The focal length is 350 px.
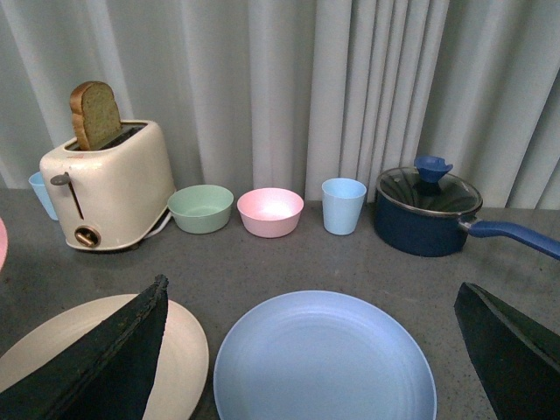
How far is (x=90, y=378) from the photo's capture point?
0.07 metres

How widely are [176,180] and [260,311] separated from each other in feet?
1.41

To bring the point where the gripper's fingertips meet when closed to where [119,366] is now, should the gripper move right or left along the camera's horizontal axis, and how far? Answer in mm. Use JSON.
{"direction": "left", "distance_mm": 43}

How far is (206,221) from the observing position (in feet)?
1.97

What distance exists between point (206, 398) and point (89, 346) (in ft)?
1.07

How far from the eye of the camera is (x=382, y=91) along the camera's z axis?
1.951ft

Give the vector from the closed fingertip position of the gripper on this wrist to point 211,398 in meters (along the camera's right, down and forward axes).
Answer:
(-0.078, 0.166, 0.254)

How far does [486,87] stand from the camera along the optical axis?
1.948 ft

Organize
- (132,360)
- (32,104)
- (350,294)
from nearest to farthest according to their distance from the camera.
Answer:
(132,360)
(350,294)
(32,104)

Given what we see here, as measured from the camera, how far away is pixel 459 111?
61.6cm

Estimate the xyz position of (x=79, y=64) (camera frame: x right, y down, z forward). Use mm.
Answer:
(-377, -281, 647)

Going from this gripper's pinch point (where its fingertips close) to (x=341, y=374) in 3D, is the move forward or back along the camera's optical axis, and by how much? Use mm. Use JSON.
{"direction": "forward", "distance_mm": 279}

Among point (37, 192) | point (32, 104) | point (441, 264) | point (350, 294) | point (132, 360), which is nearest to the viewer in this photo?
point (132, 360)

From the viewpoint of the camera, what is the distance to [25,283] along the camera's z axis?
1.656 feet

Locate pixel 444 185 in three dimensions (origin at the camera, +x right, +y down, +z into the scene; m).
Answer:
(0.281, -0.048, 0.593)

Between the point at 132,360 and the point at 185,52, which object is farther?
the point at 185,52

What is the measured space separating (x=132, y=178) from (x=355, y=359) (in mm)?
414

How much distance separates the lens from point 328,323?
43.9 cm

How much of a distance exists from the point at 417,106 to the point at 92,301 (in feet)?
1.93

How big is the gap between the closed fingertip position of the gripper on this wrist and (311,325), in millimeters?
358

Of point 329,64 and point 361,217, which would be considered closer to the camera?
point 329,64

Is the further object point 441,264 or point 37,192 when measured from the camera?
point 37,192

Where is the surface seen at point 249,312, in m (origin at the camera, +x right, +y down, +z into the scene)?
(-0.037, 0.119, 0.419)

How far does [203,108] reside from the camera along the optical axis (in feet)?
2.06

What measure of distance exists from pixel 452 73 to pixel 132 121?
0.58 metres

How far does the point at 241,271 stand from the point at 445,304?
0.966ft

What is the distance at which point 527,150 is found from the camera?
652 millimetres
